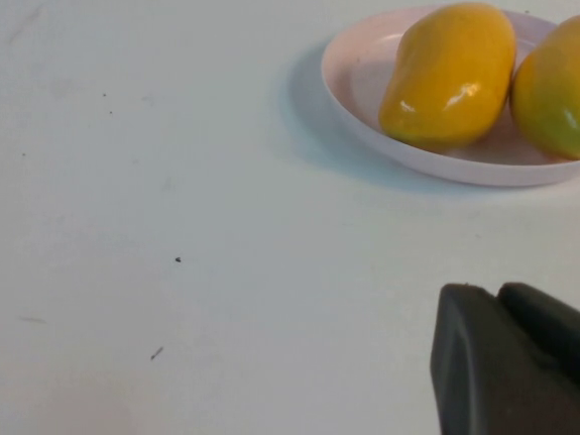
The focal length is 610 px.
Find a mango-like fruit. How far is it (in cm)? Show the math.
Location: (446, 92)
Endpoints: (397, 59), (508, 92)
Size in pixels = sqrt((508 - 397)**2 + (92 - 59)**2) = 116 px
Physical size ~ 6.0 cm
Depth = focal length * physical size / size in pixels = 610 * 6.0 / 116 = 31.6 cm
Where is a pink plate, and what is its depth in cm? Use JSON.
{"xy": [359, 57], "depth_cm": 41.1}
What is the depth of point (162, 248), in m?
0.296
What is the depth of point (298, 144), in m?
0.351
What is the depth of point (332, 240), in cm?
29.4
